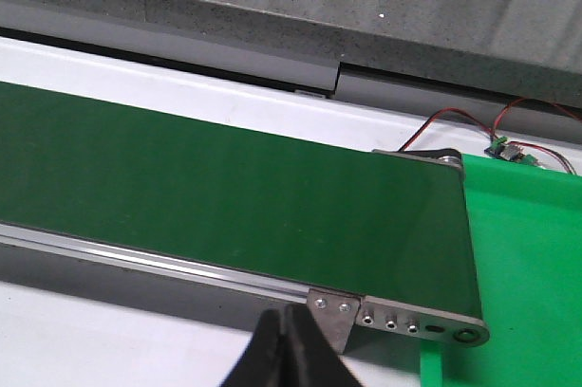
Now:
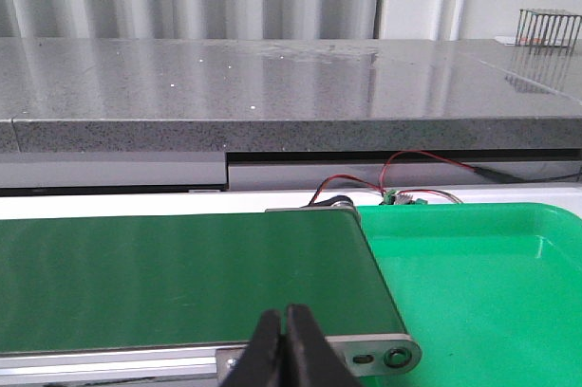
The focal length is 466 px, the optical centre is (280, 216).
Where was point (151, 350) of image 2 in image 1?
[256, 274]
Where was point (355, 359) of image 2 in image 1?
[427, 327]
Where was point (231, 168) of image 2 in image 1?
[341, 76]
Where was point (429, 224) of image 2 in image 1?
[532, 188]
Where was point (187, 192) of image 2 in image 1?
[293, 91]
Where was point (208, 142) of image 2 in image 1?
[327, 48]
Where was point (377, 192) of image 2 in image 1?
[487, 134]
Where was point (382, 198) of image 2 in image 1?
[490, 143]
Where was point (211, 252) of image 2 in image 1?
[316, 186]
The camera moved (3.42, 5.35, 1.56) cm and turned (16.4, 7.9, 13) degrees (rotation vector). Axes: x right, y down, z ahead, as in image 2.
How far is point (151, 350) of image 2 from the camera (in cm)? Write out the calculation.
Match in image 1: (256, 274)
Lens distortion: small
With the camera's turn undone = (256, 274) rotated by (-16.4, -7.9, -13) degrees = (217, 432)
Parallax in y = 432 - 350 = 82 px
Pixels from centre = 432 - 216 = 216 px
Depth = (focal length × move down - pixels from centre × move ahead) / parallax = (466 × 5.35 - 216 × 1.56) / 82 = (2493.1 - 336.96) / 82 = 2156.14 / 82 = 26.3 cm
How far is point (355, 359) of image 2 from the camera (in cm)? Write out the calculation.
Match in image 1: (427, 327)
Lens distortion: small
With the camera's turn undone = (427, 327) rotated by (-16.4, -7.9, -13) degrees = (409, 441)
Parallax in y = 441 - 359 = 82 px
Pixels from centre = 441 - 216 = 225 px
Depth = (focal length × move down - pixels from centre × move ahead) / parallax = (466 × 5.35 - 225 × 1.56) / 82 = (2493.1 - 351) / 82 = 2142.1 / 82 = 26.1 cm
